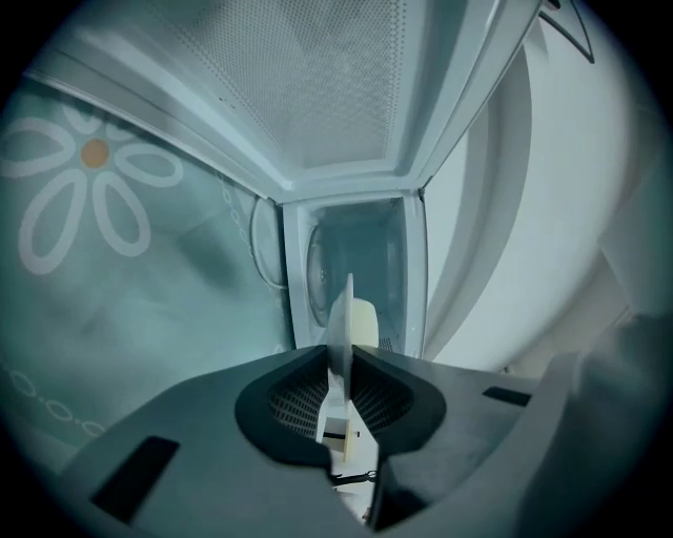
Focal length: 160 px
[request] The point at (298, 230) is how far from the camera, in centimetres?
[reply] 27.2 cm
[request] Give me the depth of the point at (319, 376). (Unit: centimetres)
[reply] 8.9 cm
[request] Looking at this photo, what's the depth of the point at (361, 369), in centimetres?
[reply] 7.9 cm
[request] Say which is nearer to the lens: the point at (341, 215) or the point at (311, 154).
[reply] the point at (311, 154)
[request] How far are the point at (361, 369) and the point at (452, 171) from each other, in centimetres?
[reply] 69.4 cm
